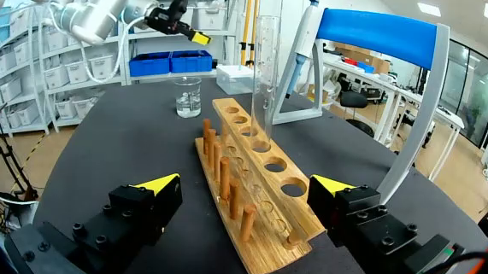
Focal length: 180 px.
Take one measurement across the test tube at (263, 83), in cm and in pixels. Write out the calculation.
Real size ≈ 1.9 cm
Endpoints: (254, 83), (276, 84)
Apparent size = √((276 − 254)² + (84 − 83)²) = 22 px
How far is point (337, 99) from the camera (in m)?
2.939
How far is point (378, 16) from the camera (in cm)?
19.0
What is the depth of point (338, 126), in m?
0.411
